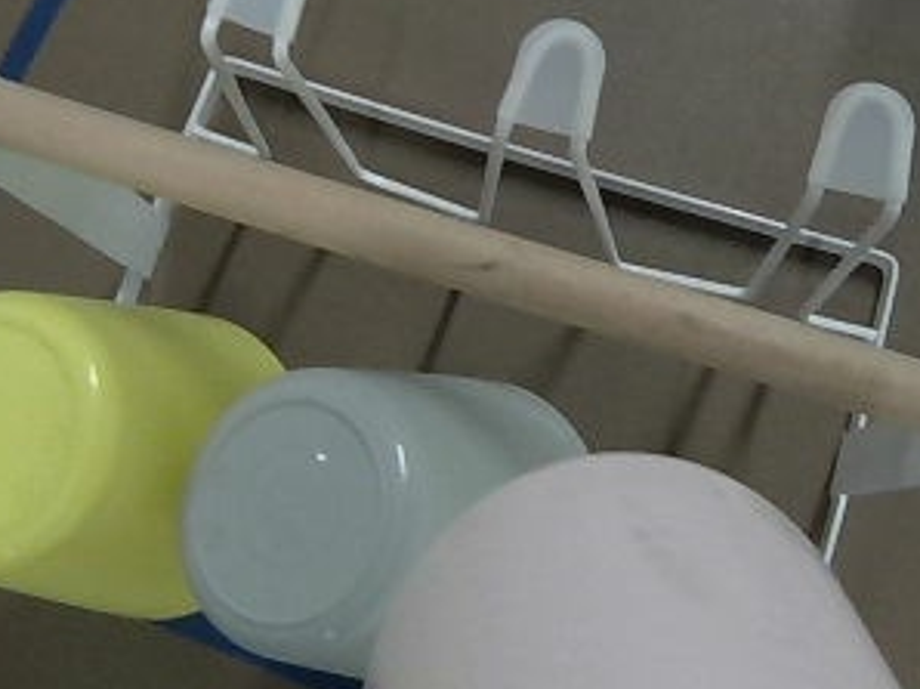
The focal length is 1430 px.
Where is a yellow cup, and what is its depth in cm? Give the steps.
Position in the image: (41, 424)
Opposite edges: (25, 593), (98, 302)
Size in pixels = sqrt((98 - 25)^2 + (593 - 302)^2) = 300 px
Real size ≈ 6.0 cm
Distance from the camera = focal length * real size / size in pixels = 1430 * 6.0 / 300 = 28.6 cm
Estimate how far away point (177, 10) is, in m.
0.479
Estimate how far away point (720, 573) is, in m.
0.158
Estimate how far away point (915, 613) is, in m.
0.427
